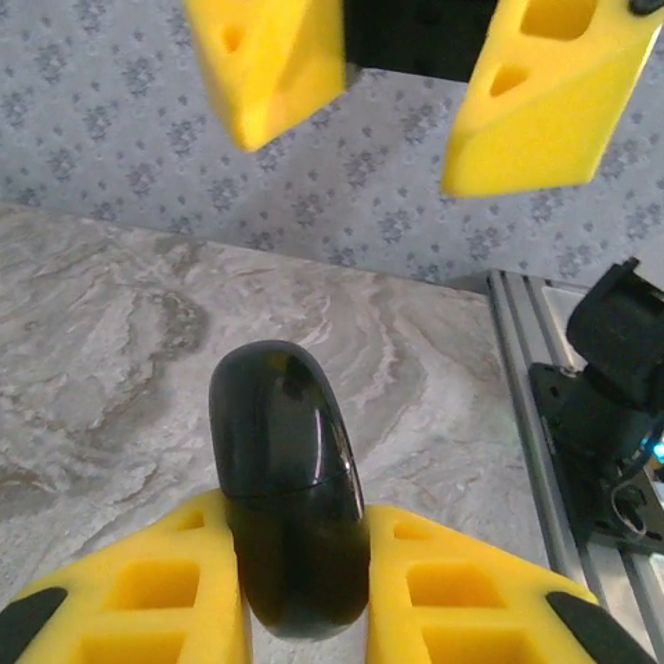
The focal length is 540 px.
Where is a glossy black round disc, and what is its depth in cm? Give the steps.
Location: (284, 484)
Edges: (258, 342), (323, 637)
Size in the image = sqrt((323 - 258)**2 + (637 - 342)**2) = 302 px
Physical size ~ 4.5 cm
Depth = focal length * physical size / size in the image = 540 * 4.5 / 302 = 8.0 cm
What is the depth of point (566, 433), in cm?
42.3
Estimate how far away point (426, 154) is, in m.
0.64
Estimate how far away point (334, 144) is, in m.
0.66
